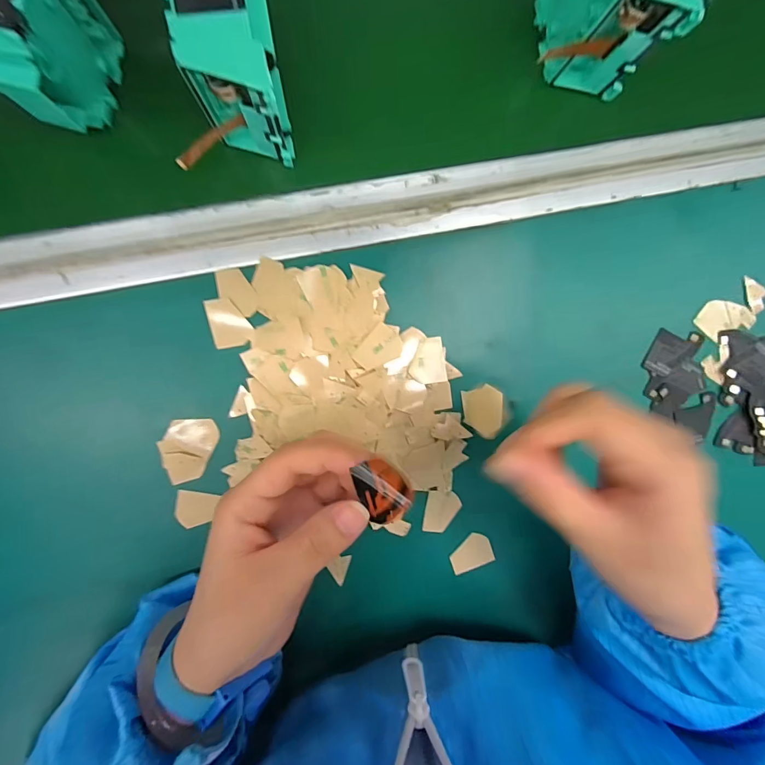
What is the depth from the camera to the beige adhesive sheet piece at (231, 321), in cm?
25.5
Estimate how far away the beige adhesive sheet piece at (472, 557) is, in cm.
28.6
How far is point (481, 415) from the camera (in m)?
0.274
